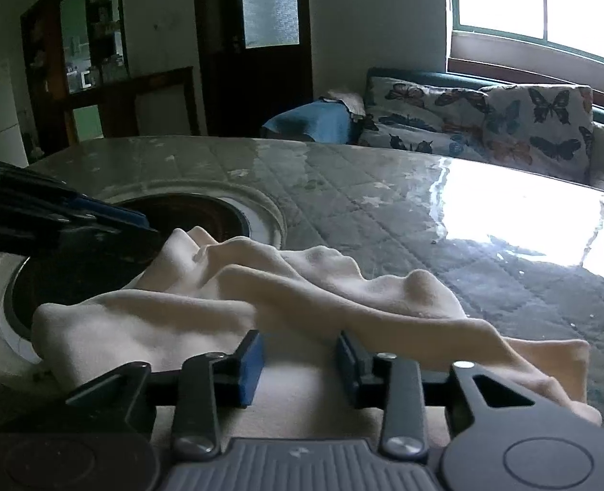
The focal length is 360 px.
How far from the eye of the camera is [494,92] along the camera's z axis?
136.8 centimetres

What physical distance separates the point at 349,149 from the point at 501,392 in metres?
0.46

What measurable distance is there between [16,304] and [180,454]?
278 millimetres

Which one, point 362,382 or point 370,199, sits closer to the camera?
point 362,382

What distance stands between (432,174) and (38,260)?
1.465 ft

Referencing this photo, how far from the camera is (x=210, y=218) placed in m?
0.34

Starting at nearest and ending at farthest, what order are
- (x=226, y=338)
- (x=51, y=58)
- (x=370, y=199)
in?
(x=226, y=338) → (x=370, y=199) → (x=51, y=58)

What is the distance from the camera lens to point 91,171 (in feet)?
1.67

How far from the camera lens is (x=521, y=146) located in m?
1.35

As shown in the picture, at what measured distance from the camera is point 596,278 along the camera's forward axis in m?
0.22

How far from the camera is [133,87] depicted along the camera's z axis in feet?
6.22

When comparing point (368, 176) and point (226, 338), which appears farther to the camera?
point (368, 176)

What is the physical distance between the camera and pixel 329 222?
308 millimetres

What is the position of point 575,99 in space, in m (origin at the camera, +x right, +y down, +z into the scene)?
(1.261, -0.683, 1.186)

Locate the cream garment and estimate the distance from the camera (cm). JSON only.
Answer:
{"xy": [299, 288], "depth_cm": 16.6}

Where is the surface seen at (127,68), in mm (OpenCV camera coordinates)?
(-1457, -1495, 2475)

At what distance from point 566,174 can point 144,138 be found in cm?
165.3

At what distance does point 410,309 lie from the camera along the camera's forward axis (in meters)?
0.17
